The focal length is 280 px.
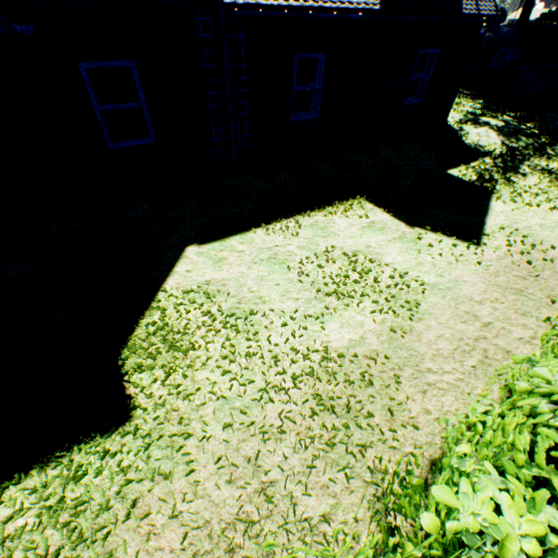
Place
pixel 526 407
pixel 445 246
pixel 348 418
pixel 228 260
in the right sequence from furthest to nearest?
pixel 445 246 > pixel 228 260 > pixel 348 418 > pixel 526 407

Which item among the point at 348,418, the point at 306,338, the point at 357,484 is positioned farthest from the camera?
the point at 306,338

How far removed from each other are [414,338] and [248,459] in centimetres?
284

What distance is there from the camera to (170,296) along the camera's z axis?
4.62 meters

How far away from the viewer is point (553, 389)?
5.23 ft

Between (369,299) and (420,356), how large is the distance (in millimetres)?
1174

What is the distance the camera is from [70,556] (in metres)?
2.39

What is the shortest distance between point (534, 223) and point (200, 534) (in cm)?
873

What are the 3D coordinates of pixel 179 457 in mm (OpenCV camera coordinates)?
(-1069, 1908, 2986)

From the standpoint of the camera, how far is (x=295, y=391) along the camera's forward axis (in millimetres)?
3541

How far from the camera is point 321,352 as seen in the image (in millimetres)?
3832

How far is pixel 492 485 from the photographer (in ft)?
3.92

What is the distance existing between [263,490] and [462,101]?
20.7 meters

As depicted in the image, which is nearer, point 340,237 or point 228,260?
point 228,260

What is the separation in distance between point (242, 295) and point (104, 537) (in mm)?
3153

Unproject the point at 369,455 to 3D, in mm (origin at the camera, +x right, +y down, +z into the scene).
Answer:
(984, 1926, 3043)

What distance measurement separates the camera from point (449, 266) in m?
5.41

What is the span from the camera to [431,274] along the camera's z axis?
17.2ft

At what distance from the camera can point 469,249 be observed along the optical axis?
5.82 meters

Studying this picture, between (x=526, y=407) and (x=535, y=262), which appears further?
(x=535, y=262)

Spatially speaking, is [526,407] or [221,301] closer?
[526,407]

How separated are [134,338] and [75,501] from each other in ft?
5.99

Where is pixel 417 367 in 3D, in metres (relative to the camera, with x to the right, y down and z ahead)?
(1.90, 1.21, 3.83)
